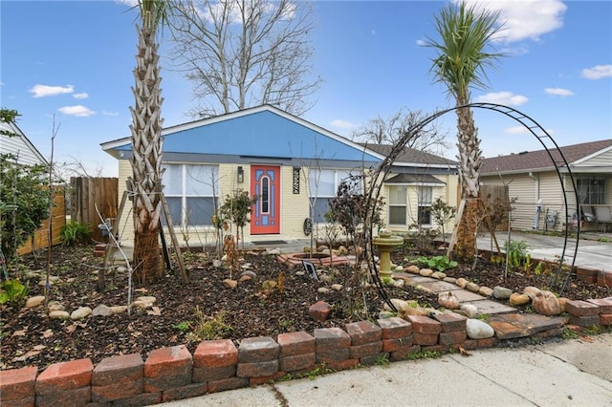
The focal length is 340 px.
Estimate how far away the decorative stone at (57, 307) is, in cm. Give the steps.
Endpoints: (47, 307), (64, 306)
Actual size ~ 17.3 cm
Size in pixels = sqrt((64 - 47)**2 + (307 - 306)**2) = 17 px
Depth = focal length * actual size / size in pixels = 340 * 17.3 / 17 = 346.0 cm
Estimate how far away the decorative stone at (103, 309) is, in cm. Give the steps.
Endpoints: (92, 312), (113, 312)
Actual size ~ 20.9 cm
Size in pixels = 113 - 92 = 21 px
Depth = focal length * actual size / size in pixels = 340 * 20.9 / 21 = 338.4 cm
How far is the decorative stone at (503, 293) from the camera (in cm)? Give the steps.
Endpoints: (493, 289), (512, 293)
Actual size ~ 25.5 cm
Size in pixels = sqrt((512 - 493)**2 + (293 - 289)**2) = 19 px
Depth = focal length * actual size / size in pixels = 340 * 25.5 / 19 = 456.3 cm
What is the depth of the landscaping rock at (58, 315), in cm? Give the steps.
Endpoints: (48, 314), (70, 315)
Actual size ~ 20.4 cm
Size in pixels = sqrt((70 - 48)**2 + (315 - 314)**2) = 22 px
Depth = focal length * actual size / size in pixels = 340 * 20.4 / 22 = 315.3 cm
